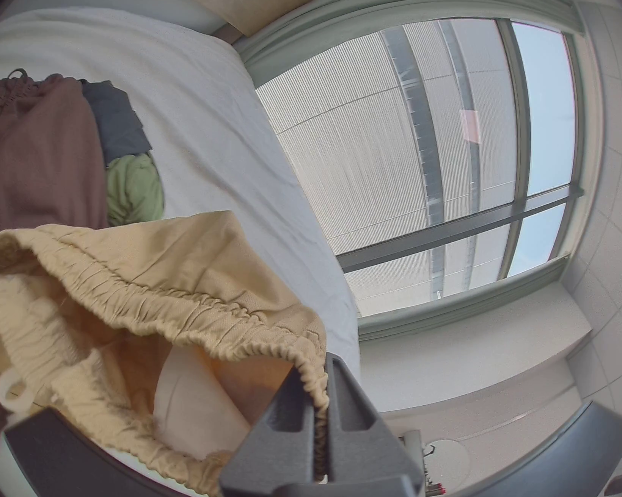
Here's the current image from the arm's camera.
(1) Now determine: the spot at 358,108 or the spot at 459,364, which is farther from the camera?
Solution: the spot at 459,364
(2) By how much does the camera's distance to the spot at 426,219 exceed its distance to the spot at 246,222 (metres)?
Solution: about 0.87 m
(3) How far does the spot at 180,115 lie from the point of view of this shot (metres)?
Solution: about 0.33 m
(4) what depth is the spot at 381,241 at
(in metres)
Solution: about 1.52 m
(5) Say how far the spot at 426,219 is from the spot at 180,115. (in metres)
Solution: about 1.56 m
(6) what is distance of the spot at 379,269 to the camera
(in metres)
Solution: about 1.55 m
